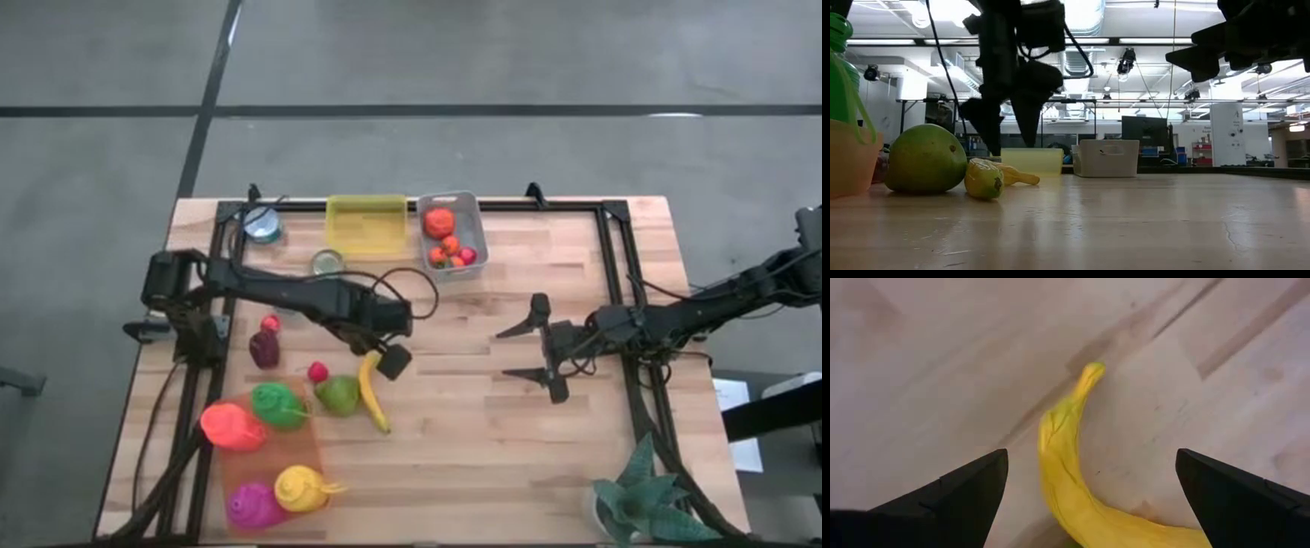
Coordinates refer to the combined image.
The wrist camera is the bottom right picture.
From the tips of the fingers, how far forward along the approach axis is the banana at (1074,481) (centimeters)?
Answer: roughly 1.2 centimetres
Relative to my fingertips, how far to the side is the banana at (1074,481) (centimeters)?
Answer: left 0.9 centimetres
Figure out if the end effector must move up or down in its own image frame to point at the banana at (1074,481).
Answer: down
